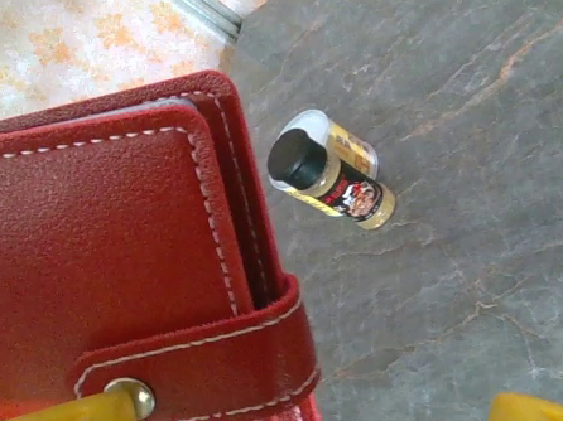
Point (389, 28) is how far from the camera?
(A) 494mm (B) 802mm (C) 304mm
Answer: (A) 494mm
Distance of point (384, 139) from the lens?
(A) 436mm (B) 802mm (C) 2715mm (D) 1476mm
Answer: (A) 436mm
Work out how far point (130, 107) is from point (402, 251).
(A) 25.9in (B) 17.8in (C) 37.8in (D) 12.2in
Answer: (D) 12.2in
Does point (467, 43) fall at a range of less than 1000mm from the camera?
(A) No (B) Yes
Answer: (B) Yes
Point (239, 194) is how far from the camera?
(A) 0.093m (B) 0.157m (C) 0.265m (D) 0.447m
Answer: (A) 0.093m
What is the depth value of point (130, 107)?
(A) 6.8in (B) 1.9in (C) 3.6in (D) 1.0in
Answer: (C) 3.6in
